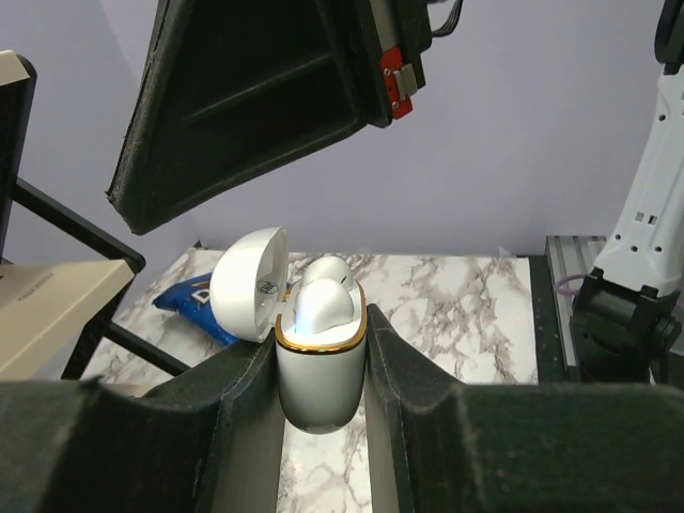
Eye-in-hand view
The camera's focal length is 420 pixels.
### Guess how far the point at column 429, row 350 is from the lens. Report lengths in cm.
57.4 centimetres.

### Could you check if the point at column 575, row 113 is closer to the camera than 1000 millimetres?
Yes.

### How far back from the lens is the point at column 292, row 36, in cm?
12.0 centimetres.

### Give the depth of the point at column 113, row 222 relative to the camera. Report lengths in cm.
76.3 centimetres.

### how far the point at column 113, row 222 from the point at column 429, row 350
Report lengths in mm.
603 millimetres.

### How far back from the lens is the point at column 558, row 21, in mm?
553 millimetres.

